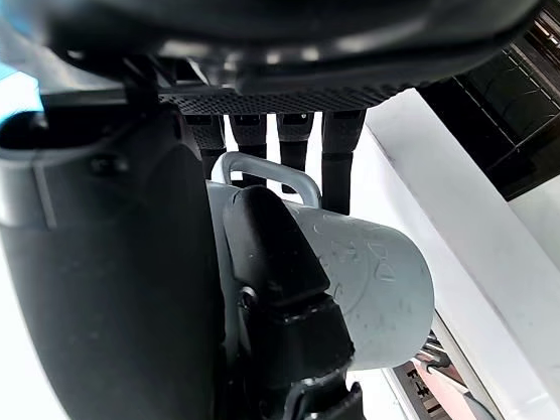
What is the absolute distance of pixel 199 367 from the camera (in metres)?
0.070

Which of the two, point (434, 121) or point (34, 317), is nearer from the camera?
point (34, 317)

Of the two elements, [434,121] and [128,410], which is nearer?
[128,410]

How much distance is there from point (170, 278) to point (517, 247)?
164 mm

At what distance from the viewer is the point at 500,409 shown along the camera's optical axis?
19.9cm

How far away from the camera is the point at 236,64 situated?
0.051 meters

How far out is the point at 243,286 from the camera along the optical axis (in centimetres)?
7.8

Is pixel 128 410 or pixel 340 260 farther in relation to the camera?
pixel 340 260

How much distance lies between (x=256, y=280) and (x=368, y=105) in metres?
0.052

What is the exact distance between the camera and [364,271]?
0.383 feet

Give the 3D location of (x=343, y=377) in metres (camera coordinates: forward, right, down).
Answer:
(0.073, 0.015, 0.039)

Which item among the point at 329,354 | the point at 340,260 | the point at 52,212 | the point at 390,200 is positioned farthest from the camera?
the point at 390,200

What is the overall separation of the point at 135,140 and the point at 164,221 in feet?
0.053

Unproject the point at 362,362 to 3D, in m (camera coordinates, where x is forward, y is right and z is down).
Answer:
(0.118, 0.031, 0.058)

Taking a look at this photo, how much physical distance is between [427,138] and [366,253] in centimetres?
9.3

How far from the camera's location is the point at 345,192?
0.135m

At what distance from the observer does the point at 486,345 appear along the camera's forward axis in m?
0.169

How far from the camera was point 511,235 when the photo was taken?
153mm

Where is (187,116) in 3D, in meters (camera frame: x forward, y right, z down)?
(0.108, -0.033, -0.033)

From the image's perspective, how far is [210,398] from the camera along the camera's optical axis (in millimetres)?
74

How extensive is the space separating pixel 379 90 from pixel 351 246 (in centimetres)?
6.7

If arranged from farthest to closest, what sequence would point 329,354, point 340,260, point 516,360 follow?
point 516,360, point 340,260, point 329,354

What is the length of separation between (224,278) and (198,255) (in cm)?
2.0
